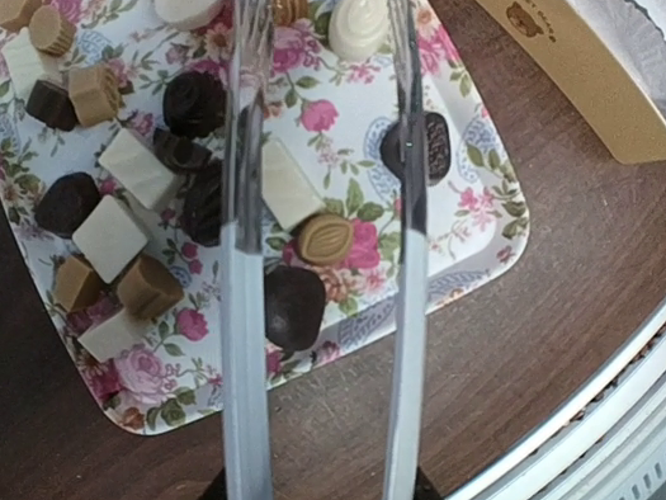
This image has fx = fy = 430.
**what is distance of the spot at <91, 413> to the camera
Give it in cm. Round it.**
About 18 cm

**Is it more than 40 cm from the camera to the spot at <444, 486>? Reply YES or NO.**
NO

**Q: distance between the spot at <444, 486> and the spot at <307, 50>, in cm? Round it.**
About 23 cm

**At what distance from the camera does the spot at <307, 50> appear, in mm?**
About 174 mm

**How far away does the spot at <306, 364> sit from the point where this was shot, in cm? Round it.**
About 17 cm

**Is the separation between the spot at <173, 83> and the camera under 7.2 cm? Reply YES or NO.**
NO

